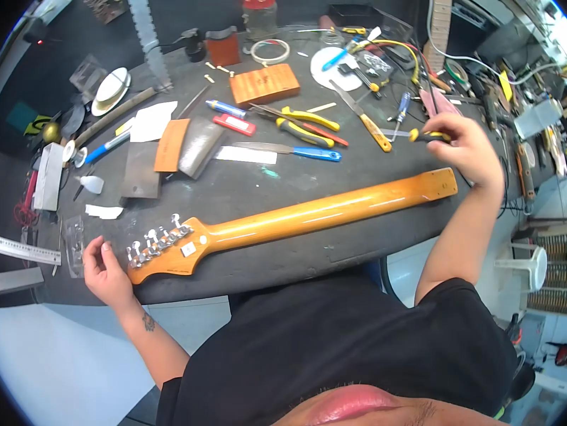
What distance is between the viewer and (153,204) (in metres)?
0.353

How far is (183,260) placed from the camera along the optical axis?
1.035 ft

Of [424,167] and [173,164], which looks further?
[424,167]

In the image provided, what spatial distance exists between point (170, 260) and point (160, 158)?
0.172 metres

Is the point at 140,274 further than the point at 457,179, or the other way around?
the point at 457,179

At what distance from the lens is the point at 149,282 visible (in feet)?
1.097

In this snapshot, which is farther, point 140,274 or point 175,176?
point 175,176

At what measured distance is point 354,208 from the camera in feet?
1.095

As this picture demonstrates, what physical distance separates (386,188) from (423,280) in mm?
202

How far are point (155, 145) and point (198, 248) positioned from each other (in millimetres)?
199

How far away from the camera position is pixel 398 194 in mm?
338

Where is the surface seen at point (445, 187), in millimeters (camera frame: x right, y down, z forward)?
(315, -49, 336)

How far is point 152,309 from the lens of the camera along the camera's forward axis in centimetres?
104.4

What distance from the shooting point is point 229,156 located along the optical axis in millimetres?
375

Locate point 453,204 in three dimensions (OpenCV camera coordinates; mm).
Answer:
(357, -17, 356)

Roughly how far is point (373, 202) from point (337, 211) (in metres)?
0.065

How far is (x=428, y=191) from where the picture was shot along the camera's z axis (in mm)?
340

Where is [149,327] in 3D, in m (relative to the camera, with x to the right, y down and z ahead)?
(-0.251, 0.211, 0.306)

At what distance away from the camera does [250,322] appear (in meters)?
0.290

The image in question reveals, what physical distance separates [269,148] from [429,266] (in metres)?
0.377

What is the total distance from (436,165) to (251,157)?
14.87 inches
